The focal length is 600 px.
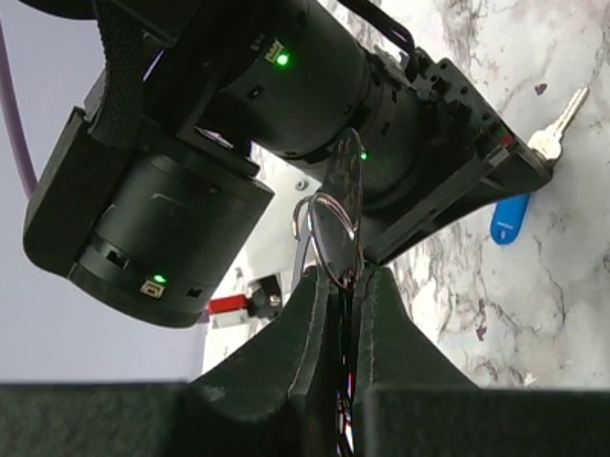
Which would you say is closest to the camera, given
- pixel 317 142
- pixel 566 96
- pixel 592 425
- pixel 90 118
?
pixel 592 425

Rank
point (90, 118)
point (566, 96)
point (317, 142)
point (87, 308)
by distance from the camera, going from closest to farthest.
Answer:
point (90, 118) → point (317, 142) → point (566, 96) → point (87, 308)

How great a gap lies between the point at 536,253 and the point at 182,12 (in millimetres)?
238

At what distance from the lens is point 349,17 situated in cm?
60.6

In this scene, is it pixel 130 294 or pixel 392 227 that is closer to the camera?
pixel 130 294

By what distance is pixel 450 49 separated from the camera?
17.30 inches

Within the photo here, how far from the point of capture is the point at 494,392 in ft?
0.11

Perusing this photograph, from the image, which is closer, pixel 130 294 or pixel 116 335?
pixel 130 294

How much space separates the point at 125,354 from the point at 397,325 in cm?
70.7

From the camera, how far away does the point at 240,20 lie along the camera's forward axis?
0.19m

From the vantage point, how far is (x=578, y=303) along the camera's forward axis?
29.4 cm

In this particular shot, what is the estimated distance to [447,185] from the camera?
0.26m

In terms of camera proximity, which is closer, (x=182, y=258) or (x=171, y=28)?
(x=171, y=28)

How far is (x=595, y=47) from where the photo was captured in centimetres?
31.5

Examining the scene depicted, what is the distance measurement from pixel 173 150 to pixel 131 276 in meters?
0.04

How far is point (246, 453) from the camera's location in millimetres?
49

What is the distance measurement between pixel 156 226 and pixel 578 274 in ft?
0.70

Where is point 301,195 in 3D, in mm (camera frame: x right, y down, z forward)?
(-3, -34, 621)

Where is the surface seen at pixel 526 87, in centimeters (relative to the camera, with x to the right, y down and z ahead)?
(13.9, -8.8, 35.8)

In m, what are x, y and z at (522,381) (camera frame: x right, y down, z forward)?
(0.119, 0.084, 0.317)

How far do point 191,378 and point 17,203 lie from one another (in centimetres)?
29.7

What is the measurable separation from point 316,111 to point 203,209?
0.05 m

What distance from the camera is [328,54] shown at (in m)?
0.21
